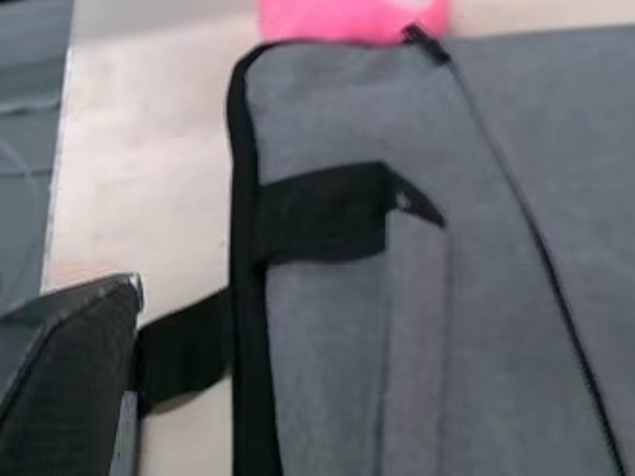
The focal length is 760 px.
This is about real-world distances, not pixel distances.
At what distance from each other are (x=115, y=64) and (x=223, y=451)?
8.58 inches

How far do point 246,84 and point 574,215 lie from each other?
15.2cm

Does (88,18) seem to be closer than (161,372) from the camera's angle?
No

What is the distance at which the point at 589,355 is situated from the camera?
0.704 feet

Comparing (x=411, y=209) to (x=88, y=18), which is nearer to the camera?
(x=411, y=209)

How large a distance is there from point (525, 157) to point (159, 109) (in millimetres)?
167

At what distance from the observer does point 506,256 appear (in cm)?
24.0

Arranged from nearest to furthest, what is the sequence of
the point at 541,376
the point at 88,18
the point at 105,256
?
the point at 541,376, the point at 105,256, the point at 88,18

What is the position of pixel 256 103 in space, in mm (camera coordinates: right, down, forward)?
(-26, -56, 320)

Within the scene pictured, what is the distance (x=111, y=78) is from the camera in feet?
1.203

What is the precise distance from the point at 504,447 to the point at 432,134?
129 mm

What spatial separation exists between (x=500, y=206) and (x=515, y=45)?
107mm

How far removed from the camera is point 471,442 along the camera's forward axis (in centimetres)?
19.7

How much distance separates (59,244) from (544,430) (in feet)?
0.635

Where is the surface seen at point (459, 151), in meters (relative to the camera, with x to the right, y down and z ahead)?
(0.052, -0.031, 0.276)

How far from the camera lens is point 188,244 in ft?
0.957

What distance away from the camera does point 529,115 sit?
0.959 ft

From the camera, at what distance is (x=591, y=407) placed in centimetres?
20.3

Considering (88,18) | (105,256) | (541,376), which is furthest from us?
(88,18)

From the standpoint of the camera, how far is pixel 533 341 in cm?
21.8

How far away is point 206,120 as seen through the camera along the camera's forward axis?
33.9 centimetres

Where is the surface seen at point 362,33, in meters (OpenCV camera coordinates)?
(0.021, -0.093, 0.348)

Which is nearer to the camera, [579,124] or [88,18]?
[579,124]
